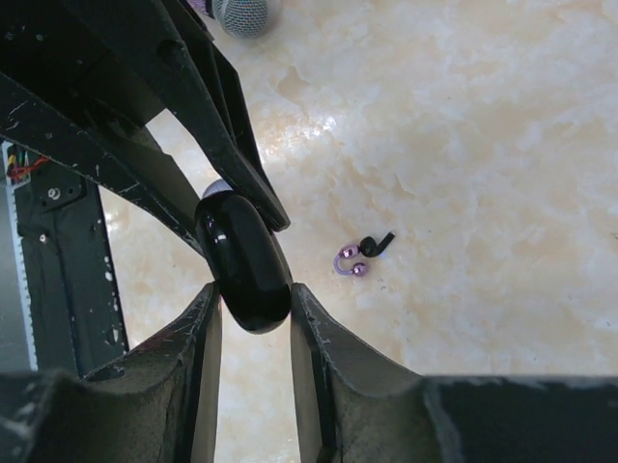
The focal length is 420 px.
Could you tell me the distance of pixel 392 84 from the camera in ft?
1.265

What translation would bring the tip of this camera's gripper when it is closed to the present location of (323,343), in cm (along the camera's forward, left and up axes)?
(-5.8, -2.1, -0.2)

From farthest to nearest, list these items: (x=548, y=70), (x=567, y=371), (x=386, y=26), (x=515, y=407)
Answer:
(x=386, y=26), (x=548, y=70), (x=567, y=371), (x=515, y=407)

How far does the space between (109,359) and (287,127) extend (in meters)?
0.301

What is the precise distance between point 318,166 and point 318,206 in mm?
38

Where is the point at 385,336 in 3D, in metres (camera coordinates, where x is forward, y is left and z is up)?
(0.358, -0.064, -0.088)

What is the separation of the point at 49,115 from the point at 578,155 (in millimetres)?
364

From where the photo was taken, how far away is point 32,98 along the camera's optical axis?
0.115 meters

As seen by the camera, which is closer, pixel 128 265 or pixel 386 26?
pixel 386 26

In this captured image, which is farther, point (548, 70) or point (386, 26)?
point (386, 26)

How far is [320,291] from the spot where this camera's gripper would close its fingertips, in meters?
0.233

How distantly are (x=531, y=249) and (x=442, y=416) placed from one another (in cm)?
34.6

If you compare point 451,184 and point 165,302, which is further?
point 165,302

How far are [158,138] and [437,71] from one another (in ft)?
0.935

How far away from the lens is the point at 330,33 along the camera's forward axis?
40.7cm

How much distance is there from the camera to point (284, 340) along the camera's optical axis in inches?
14.90

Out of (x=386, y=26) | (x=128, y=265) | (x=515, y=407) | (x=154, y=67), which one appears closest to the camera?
(x=515, y=407)

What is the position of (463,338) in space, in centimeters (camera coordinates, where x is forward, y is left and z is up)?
(34.4, -12.2, -8.5)

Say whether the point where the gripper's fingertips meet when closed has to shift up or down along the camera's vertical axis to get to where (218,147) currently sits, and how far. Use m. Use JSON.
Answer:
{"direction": "up", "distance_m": 0.051}

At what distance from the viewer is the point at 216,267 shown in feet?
0.455

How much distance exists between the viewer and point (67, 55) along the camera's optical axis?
0.424ft

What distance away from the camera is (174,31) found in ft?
0.395

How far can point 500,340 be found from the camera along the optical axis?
1.108 ft

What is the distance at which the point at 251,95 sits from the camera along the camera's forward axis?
1.375 feet

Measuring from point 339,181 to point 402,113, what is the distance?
8.1 cm

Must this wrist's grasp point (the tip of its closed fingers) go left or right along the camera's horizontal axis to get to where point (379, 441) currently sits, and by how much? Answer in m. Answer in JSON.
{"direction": "right", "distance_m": 0.026}

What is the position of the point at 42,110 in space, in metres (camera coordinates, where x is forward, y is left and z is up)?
(0.119, 0.080, 0.037)
